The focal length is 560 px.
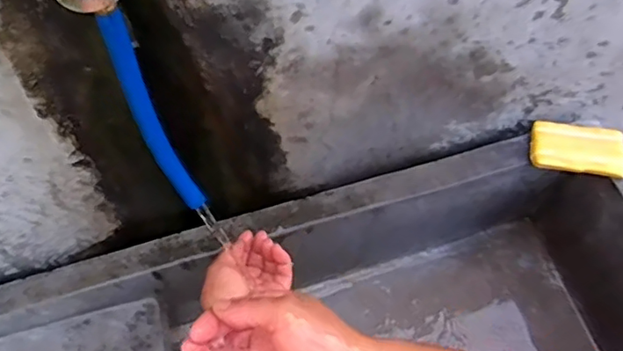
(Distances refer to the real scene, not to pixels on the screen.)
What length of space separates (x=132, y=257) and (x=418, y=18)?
38.4 centimetres

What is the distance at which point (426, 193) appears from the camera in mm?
660

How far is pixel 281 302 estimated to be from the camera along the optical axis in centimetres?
38.3

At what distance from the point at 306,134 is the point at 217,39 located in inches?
6.66

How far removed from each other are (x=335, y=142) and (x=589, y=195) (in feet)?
1.11

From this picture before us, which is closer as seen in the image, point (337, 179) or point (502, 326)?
point (337, 179)

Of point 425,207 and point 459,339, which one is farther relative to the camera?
point 459,339

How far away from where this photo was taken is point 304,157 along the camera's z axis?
0.61 metres

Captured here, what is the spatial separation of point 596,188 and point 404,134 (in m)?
0.24

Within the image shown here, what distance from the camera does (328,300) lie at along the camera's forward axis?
2.517 feet

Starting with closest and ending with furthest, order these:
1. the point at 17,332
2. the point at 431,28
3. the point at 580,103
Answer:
the point at 431,28, the point at 17,332, the point at 580,103

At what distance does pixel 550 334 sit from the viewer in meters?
0.78

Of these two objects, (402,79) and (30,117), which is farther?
(402,79)

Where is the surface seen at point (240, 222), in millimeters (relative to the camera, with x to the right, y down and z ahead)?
(-82, 52, 630)

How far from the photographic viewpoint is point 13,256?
584 mm

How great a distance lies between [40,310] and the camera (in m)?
0.59

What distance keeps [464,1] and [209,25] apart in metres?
0.22

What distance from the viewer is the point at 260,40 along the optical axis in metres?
0.44

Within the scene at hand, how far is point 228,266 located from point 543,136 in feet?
1.29

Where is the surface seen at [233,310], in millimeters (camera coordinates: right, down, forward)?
(-56, 95, 390)

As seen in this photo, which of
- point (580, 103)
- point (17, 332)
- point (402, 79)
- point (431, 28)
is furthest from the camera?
point (580, 103)

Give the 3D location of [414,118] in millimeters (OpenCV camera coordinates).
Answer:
(108, -61, 614)

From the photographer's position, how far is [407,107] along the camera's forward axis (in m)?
0.59
